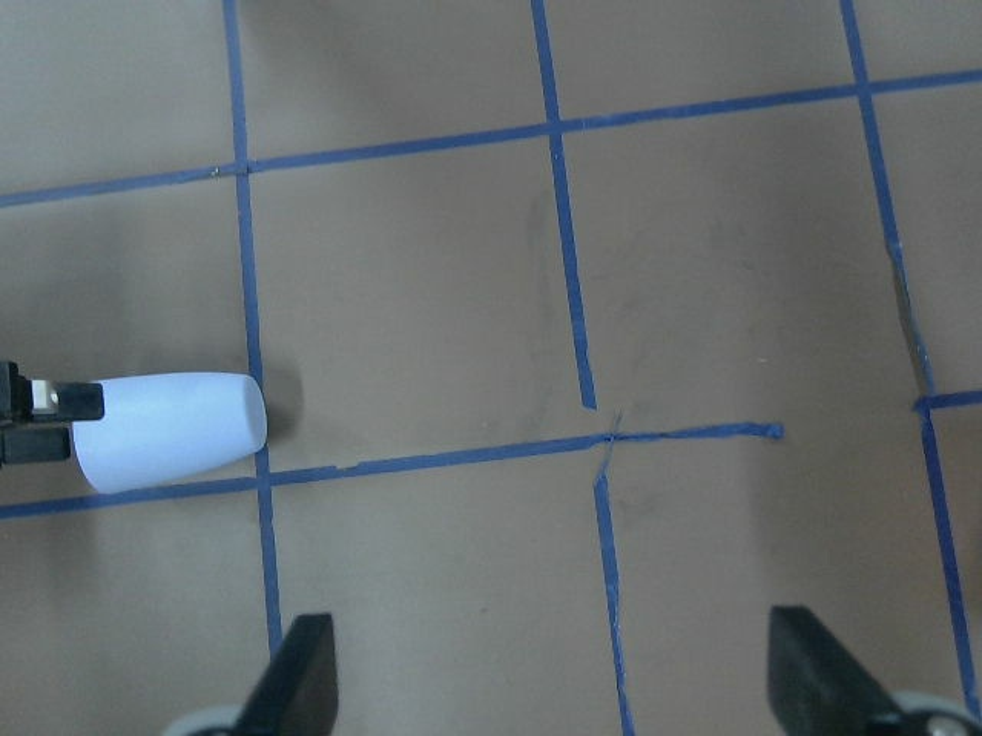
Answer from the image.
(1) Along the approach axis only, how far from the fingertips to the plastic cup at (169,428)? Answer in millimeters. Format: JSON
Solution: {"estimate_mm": 301}
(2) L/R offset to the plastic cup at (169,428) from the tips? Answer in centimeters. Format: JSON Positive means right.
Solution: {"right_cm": -22.6}
